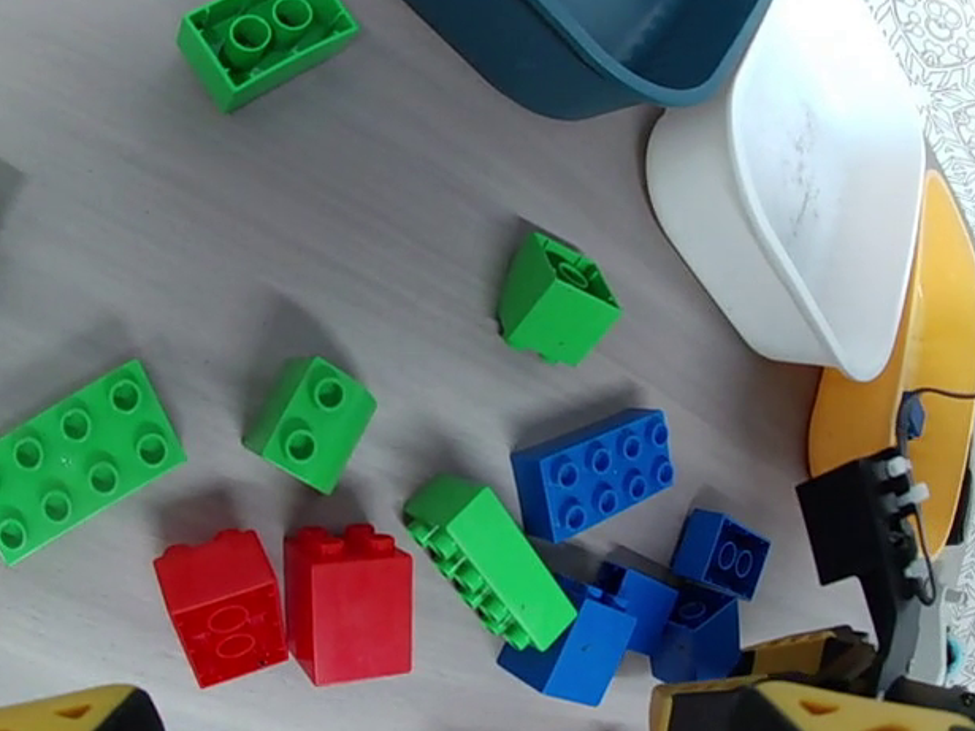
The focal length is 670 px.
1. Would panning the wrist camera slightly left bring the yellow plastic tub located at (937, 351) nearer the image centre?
No.
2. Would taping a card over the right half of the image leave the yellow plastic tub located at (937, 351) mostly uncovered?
No.
